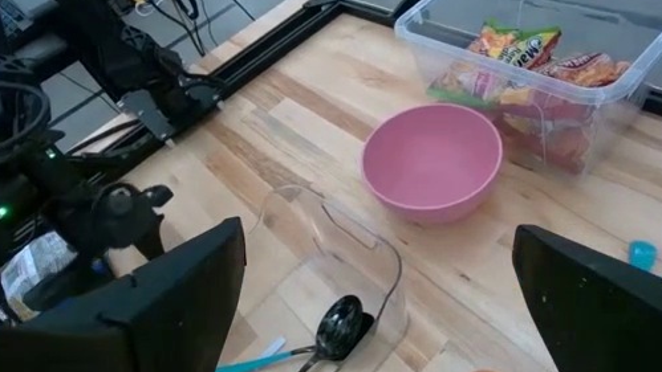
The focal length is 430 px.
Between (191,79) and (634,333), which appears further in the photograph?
(191,79)

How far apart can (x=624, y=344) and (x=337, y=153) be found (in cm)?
53.5

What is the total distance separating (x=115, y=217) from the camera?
44.0 centimetres

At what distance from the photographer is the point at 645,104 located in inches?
19.29

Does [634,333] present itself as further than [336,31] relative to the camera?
No

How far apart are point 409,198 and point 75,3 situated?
19.28 inches

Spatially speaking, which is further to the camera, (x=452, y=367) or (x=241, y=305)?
(x=241, y=305)

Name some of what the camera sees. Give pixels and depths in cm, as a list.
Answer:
- pink bowl (432, 159): 51.8 cm

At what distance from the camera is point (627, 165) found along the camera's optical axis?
1.497ft

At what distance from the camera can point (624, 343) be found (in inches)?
2.80

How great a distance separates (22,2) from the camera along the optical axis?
3.425ft

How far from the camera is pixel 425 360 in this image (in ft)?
1.31

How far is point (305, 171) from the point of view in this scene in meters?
0.60

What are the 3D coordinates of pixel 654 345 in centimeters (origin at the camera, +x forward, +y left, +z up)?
(6.5, -4.9, -2.4)

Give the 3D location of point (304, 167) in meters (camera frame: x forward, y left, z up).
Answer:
(0.602, 0.037, 0.026)

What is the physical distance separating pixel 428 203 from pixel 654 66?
0.25 metres

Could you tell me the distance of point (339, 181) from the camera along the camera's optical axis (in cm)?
56.6

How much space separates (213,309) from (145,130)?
2.422 ft
